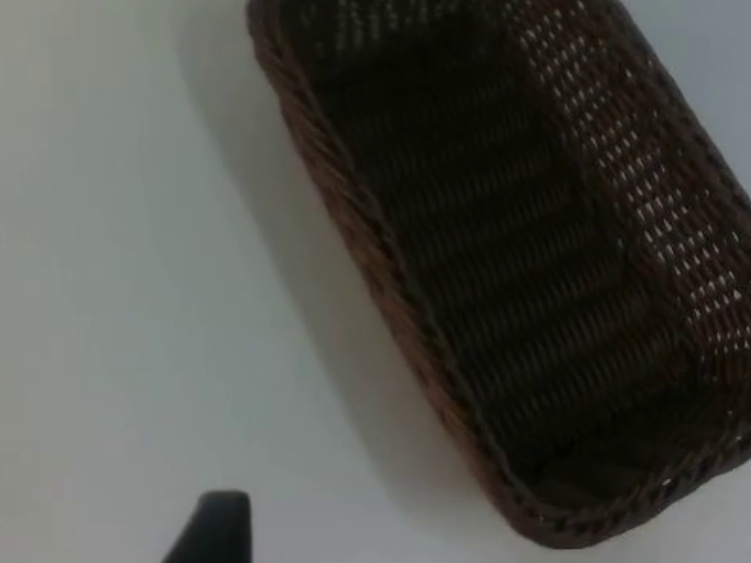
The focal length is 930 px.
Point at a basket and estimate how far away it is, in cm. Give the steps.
Position in the image: (516, 220)
Edges: (370, 294), (695, 117)
Span in the image = sqrt((695 - 370)**2 + (294 - 117)**2) = 370 px
Actual span ~ 19.0 cm
Depth = focal length * actual span / span in the image = 930 * 19.0 / 370 = 47.8 cm
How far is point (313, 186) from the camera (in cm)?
48.0
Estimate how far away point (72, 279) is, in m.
0.430
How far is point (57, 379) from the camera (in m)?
0.411
